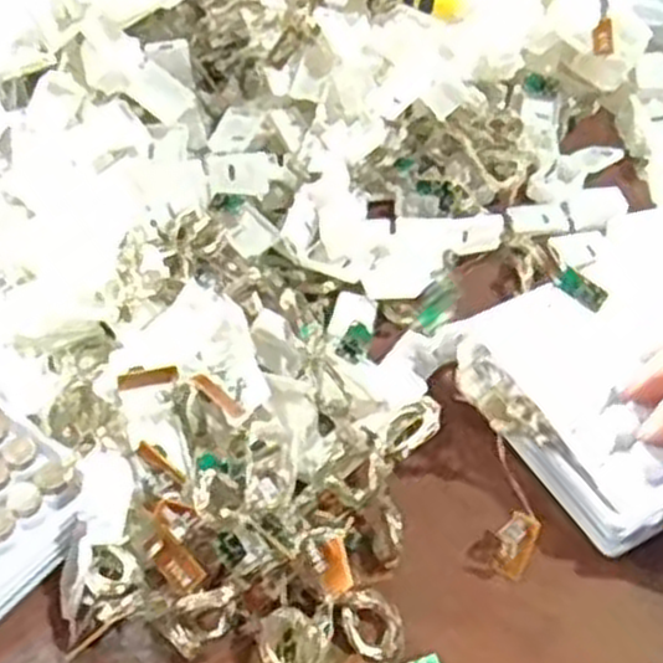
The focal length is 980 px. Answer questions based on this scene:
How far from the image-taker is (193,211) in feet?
1.373

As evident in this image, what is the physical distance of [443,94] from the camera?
18.40 inches

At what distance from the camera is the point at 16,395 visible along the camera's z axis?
0.361m

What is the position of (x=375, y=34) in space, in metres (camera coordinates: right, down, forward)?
(0.022, -0.148, 0.486)

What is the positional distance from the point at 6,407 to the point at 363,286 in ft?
0.496

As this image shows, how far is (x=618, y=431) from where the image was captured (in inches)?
13.47

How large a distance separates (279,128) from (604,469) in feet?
0.791

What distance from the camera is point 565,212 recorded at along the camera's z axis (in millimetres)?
467

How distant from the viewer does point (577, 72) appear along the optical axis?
51.6 cm

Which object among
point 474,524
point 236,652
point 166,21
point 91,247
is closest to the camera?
point 236,652

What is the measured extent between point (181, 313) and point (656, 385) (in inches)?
6.88

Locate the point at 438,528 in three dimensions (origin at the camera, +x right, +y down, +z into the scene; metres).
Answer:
(0.039, 0.071, 0.353)

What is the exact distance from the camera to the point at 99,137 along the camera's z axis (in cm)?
42.8

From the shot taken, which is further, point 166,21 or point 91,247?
point 166,21

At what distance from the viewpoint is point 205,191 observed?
0.428 metres

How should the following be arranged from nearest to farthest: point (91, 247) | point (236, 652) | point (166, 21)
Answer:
point (236, 652) → point (91, 247) → point (166, 21)

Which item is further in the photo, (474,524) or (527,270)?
(527,270)

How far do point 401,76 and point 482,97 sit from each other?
0.053 m

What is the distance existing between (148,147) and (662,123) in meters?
0.263

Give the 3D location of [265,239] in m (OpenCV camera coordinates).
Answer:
(-0.029, -0.040, 0.423)

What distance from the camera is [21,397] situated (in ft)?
1.180

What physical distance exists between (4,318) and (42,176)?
67 millimetres
